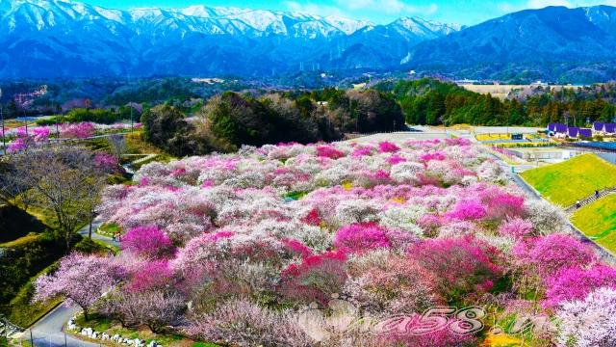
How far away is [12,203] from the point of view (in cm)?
3394

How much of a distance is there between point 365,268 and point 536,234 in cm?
1335

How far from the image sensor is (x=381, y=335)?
1619cm

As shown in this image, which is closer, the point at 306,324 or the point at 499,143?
the point at 306,324

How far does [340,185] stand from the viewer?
43031mm

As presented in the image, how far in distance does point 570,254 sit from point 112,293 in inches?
771

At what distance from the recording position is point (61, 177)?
3247 centimetres

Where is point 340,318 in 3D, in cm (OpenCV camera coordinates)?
(111, 499, 1766)

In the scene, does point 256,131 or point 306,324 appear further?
point 256,131

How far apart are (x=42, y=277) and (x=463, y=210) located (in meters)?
22.8

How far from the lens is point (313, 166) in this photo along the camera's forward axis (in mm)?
48781

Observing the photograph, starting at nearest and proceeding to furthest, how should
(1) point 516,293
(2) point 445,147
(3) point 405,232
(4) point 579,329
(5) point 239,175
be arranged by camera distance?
1. (4) point 579,329
2. (1) point 516,293
3. (3) point 405,232
4. (5) point 239,175
5. (2) point 445,147

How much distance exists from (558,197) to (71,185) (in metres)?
36.3

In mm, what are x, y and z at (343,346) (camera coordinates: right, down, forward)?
(1087, 5346, 15875)

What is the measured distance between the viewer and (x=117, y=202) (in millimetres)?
35312

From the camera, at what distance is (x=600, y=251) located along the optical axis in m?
27.3

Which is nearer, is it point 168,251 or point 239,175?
point 168,251

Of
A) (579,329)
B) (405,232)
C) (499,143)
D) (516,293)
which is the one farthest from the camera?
(499,143)

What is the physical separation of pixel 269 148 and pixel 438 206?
31.3 m

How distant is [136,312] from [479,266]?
13.9 meters

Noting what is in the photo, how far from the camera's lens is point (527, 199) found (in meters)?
34.5

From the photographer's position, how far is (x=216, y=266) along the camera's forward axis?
71.5 feet

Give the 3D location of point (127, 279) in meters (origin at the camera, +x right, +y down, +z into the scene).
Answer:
(-7.77, 4.54, 22.08)
